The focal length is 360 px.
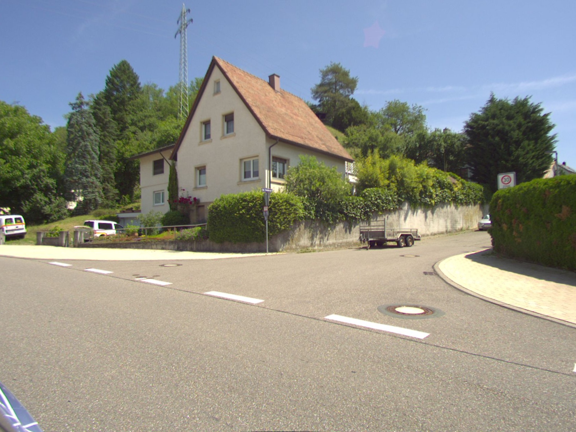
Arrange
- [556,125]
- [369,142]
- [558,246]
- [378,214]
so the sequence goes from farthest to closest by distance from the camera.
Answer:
[369,142]
[556,125]
[378,214]
[558,246]

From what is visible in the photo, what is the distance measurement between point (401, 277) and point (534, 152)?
29808 millimetres

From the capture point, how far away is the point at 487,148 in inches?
1276

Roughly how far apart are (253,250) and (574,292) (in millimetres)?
12298

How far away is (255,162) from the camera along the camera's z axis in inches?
781

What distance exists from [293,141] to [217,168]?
16.1ft

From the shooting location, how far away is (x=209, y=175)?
864 inches

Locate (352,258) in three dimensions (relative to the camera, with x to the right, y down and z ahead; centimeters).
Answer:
(247, 159, 1380)

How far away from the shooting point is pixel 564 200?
889 cm

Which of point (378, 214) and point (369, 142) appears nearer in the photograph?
point (378, 214)

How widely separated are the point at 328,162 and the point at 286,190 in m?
6.15

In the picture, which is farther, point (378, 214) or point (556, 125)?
point (556, 125)

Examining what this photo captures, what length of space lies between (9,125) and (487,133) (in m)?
45.6

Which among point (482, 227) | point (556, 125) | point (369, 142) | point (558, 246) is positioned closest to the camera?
point (558, 246)

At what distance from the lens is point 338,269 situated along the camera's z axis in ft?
35.0

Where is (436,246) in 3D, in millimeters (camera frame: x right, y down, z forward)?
(7524, 1520, 18229)

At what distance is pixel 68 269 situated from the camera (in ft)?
37.2

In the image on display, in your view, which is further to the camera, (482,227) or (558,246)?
(482,227)

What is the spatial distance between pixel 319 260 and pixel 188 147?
1409 centimetres

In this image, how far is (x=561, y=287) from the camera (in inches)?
284

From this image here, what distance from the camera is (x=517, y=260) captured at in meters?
10.9

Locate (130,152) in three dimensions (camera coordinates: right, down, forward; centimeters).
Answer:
(-1858, -734, 4223)

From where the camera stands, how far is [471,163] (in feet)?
118
